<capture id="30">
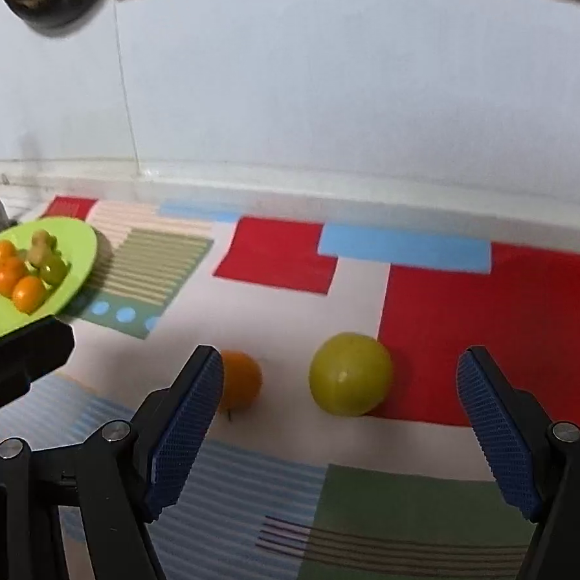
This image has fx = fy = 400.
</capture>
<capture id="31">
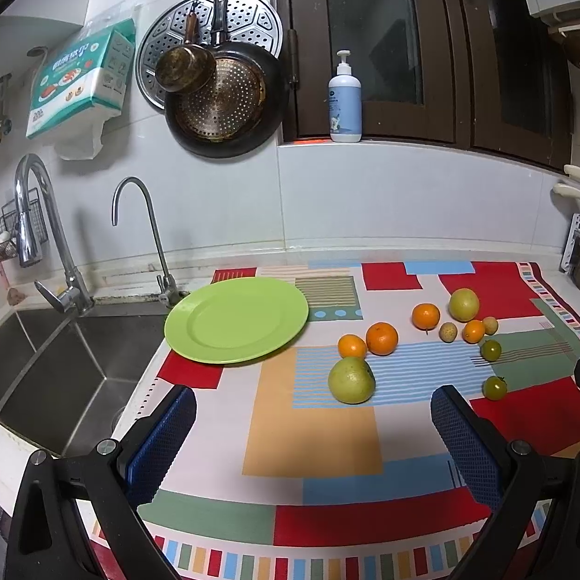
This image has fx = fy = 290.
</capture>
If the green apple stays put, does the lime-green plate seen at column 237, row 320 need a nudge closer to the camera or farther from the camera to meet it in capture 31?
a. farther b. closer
b. closer
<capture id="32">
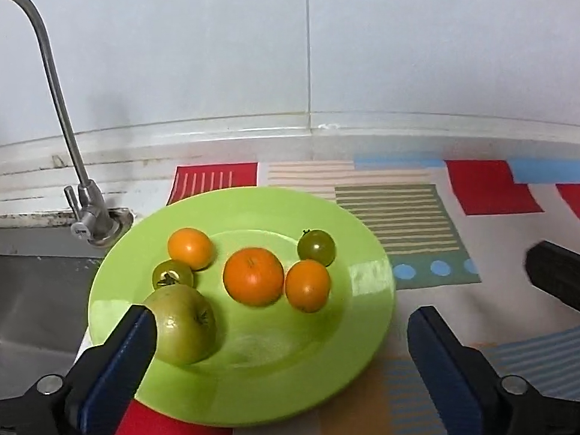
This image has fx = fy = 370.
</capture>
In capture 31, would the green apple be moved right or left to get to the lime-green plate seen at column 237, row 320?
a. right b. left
b. left
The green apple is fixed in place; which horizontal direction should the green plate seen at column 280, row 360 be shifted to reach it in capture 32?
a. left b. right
a. left
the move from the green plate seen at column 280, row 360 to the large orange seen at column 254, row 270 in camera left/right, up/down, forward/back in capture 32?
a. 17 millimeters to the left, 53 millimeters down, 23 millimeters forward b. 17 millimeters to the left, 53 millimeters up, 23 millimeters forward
b. 17 millimeters to the left, 53 millimeters up, 23 millimeters forward
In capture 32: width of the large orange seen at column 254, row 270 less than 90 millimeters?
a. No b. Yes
b. Yes
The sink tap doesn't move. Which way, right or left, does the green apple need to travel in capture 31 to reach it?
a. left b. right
a. left
